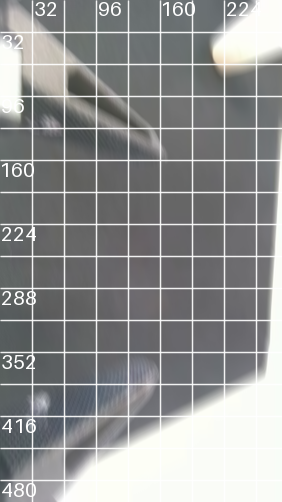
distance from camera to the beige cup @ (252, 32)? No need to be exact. 390 millimeters
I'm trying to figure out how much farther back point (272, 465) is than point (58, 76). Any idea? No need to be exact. 499 millimeters
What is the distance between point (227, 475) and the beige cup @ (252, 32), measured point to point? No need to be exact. 785 millimeters
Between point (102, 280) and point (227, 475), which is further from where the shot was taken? point (227, 475)
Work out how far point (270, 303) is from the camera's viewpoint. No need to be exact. 637 millimeters
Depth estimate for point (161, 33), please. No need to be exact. 385 millimeters
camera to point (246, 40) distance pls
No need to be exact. 401 millimeters
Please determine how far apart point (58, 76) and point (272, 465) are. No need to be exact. 755 millimeters
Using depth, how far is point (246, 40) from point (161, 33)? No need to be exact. 130 millimeters
